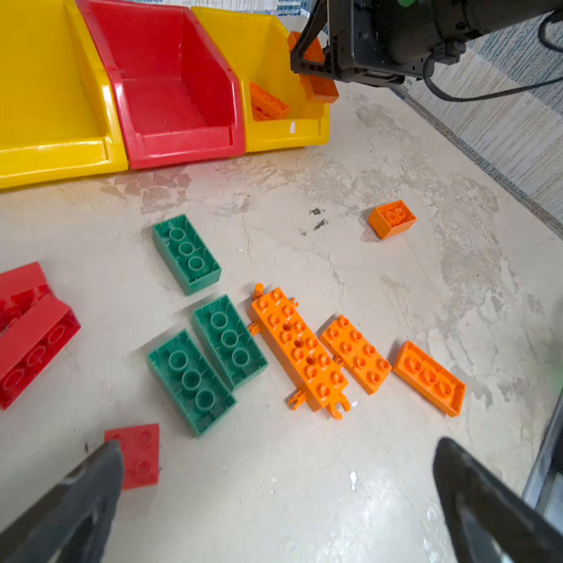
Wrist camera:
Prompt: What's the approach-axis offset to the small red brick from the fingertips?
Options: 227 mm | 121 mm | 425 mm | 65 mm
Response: 65 mm

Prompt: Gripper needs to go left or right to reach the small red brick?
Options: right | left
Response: left

